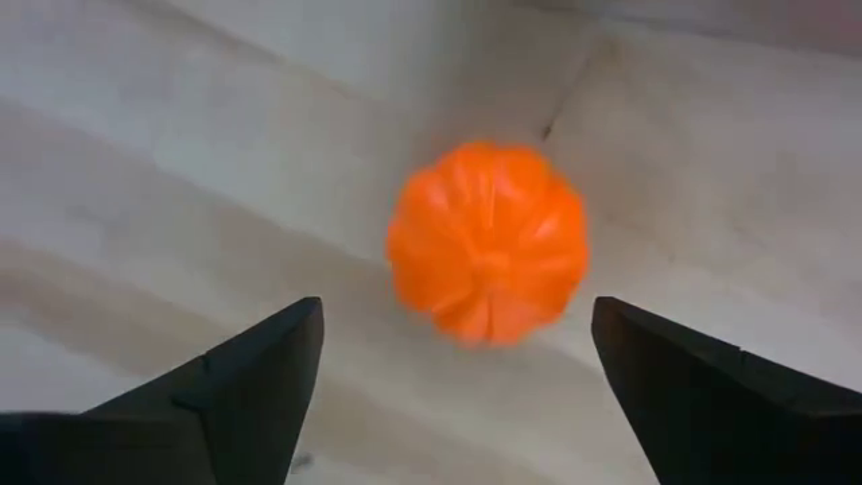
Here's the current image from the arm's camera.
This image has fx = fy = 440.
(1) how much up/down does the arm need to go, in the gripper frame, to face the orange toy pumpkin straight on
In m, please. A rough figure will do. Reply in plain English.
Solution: Approximately 0.02 m up.
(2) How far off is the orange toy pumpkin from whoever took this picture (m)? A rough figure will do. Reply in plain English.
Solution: About 0.10 m.
